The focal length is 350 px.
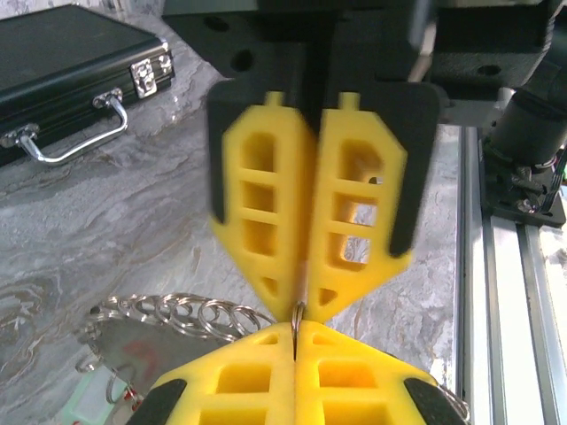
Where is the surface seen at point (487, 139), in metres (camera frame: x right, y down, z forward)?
(0.218, -0.080, 0.376)

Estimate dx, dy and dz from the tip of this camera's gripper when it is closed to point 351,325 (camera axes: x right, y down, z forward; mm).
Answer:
(43, 43, 147)

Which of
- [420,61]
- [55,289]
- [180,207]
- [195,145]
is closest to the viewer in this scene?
[420,61]

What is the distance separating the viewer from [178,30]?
0.311ft

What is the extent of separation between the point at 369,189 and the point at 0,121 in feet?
1.22

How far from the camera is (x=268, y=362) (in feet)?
0.23

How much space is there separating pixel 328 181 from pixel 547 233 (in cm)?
31.4

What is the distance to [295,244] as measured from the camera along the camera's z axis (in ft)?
0.31

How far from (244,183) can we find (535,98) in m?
0.33

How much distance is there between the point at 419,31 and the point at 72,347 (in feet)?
0.84

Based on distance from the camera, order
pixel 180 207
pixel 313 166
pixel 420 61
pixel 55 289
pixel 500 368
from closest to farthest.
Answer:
pixel 420 61
pixel 313 166
pixel 500 368
pixel 55 289
pixel 180 207

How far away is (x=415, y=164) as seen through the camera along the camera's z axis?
0.253 feet

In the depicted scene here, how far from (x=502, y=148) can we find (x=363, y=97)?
0.35m

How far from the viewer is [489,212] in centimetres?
32.1

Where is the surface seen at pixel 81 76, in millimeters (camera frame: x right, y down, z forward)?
(-212, -141, 354)

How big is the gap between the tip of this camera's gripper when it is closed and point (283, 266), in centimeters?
2.1

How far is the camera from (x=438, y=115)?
0.07 m

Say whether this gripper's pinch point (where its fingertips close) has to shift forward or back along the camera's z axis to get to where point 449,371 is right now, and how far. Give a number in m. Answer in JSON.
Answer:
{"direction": "forward", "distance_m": 0.127}

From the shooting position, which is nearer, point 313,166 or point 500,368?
point 313,166

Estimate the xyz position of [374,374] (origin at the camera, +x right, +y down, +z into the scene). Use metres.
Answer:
(0.017, 0.031, 0.067)

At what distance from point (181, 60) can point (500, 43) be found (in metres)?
0.52

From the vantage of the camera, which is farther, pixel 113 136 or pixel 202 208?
pixel 113 136

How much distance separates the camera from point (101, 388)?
0.674ft

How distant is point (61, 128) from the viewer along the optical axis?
14.28 inches

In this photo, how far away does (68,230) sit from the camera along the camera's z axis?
0.942 ft

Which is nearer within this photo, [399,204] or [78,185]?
[399,204]

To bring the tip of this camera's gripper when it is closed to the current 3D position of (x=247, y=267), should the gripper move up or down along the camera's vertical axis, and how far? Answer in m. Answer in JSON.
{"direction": "up", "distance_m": 0.019}
